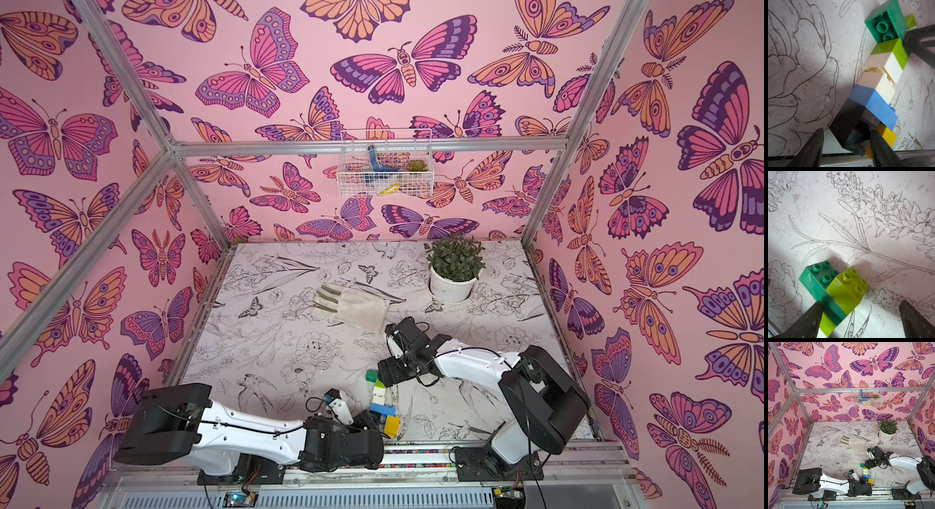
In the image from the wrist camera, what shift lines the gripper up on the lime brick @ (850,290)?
1 centimeter left; 2 centimeters up
